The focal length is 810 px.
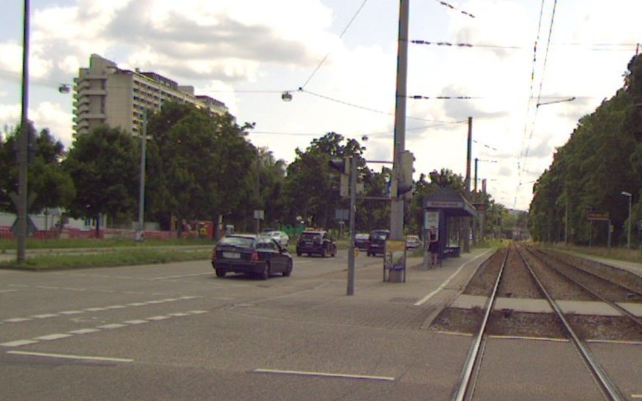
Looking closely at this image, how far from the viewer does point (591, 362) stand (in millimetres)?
9381

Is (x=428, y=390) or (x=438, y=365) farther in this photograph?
(x=438, y=365)

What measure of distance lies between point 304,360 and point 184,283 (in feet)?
39.8

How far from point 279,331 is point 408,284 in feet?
35.0

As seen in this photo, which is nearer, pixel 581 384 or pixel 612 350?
pixel 581 384

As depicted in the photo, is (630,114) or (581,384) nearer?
(581,384)

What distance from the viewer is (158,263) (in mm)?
28730

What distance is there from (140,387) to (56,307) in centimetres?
690

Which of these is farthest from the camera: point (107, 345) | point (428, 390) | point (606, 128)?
point (606, 128)

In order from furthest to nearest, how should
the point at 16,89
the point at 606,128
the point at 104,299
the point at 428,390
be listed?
the point at 606,128, the point at 16,89, the point at 104,299, the point at 428,390

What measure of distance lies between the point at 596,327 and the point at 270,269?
16220 millimetres

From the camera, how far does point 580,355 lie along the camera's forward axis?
33.0ft

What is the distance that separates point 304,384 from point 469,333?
496 centimetres

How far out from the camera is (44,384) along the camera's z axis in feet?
23.8

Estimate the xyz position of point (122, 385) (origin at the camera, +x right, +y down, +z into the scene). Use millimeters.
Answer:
(-1739, 1584, 7359)

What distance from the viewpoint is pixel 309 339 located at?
34.5ft

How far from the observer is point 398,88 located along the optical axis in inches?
996

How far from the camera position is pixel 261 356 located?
9.01m

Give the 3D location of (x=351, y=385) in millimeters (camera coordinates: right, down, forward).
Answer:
(296, 1695, 7660)

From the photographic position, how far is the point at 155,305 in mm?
14530

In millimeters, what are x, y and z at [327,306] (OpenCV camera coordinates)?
(136, 1889, 15074)

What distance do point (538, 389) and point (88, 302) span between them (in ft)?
30.3

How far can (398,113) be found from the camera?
25236 mm
